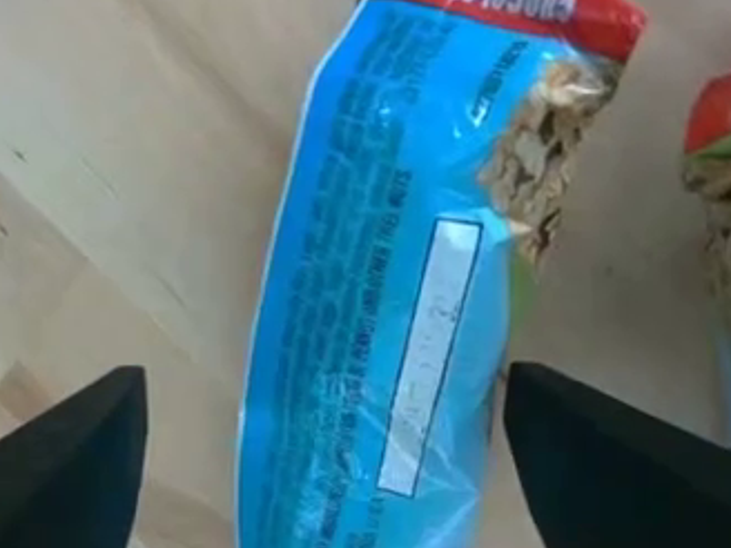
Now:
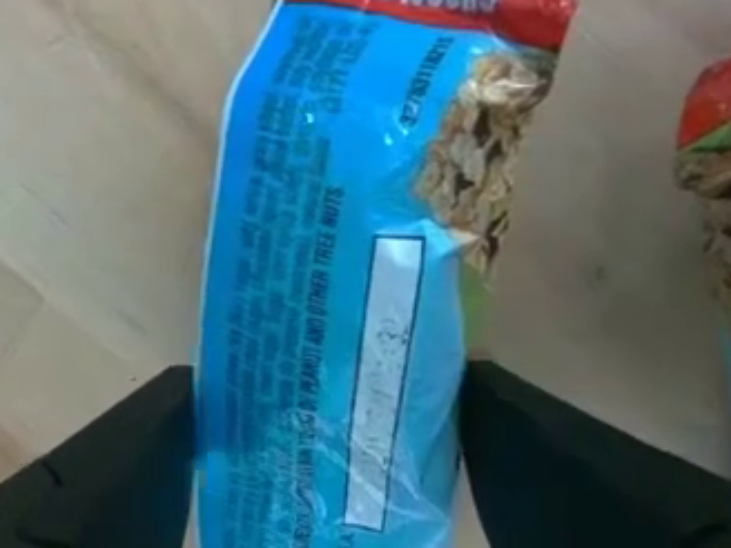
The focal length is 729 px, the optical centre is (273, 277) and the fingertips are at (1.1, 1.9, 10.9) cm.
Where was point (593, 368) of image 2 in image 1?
[602, 354]
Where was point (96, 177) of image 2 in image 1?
[147, 150]
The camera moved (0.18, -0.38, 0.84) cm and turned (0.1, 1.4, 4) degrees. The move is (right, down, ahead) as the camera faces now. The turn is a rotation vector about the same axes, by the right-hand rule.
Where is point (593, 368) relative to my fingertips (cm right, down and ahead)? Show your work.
Match in image 1: (602, 354)
Lens distortion: small
Without the rotation = (602, 354) rotated by (-0.1, -1.4, -4) degrees = (585, 332)
Shift in y = 332 - 368 = -36 px
Pixels from centre = 332 - 277 = 55 px
Depth = (focal length * move down - pixels from centre * move ahead) / shift = (729 * (-0.38) - 55 * 0.84) / (-36) = (-277.02 - 46.2) / (-36) = -323.22 / (-36) = 9.0 cm
Right of the camera = (x - centre x) * depth / focal length = (593 - 273) * 9.0 / 729 = 4.0 cm
Down from the camera = (y - centre y) * depth / focal length = (368 - 277) * 9.0 / 729 = 1.1 cm
Offset = (right, down, depth) - fingertips = (4.0, 1.1, 9.0) - (1.1, 1.9, 10.9) = (2.9, -0.8, -1.9) cm
Between the fingers? maybe
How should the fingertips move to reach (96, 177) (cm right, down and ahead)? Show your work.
Match in image 1: (147, 150)
Lens distortion: small
Without the rotation = (147, 150) rotated by (-0.1, -1.4, -4) degrees = (120, 160)
Shift in x = 120 - 96 = 24 px
Pixels from centre = 120 - 273 = -153 px
Depth = (focal length * move right - pixels from centre * move ahead) / shift = (729 * 0.18 - (-153) * 0.84) / 24 = (131.22 - (-128.52)) / 24 = 259.74 / 24 = 10.8 cm
Right of the camera = (x - centre x) * depth / focal length = (96 - 273) * 10.8 / 729 = -2.6 cm
Down from the camera = (y - centre y) * depth / focal length = (177 - 277) * 10.8 / 729 = -1.5 cm
Offset = (right, down, depth) - fingertips = (-2.6, -1.5, 10.8) - (1.1, 1.9, 10.9) = (-3.7, -3.4, -0.1) cm
Between the fingers? no
